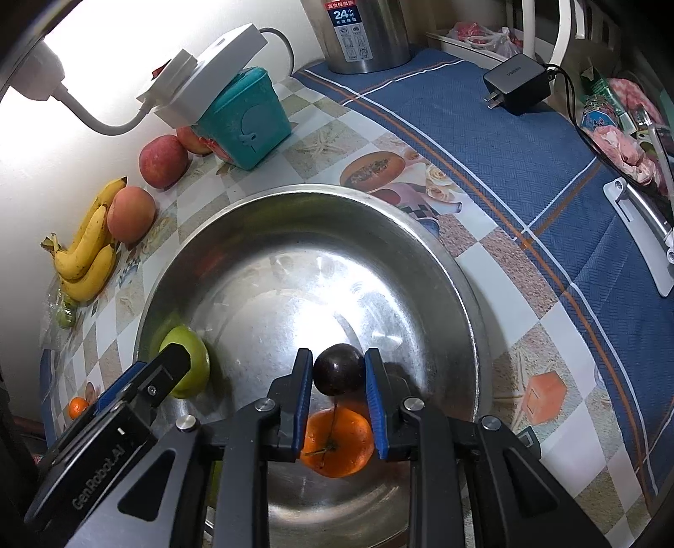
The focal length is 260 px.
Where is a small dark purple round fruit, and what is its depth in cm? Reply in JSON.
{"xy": [338, 374], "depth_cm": 11.4}
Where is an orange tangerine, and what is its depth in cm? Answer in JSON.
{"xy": [337, 443], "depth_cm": 10.2}
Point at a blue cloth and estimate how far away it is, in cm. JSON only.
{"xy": [506, 148], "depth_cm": 15.7}
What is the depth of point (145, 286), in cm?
22.3
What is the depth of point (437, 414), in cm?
6.8
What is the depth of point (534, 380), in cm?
10.5
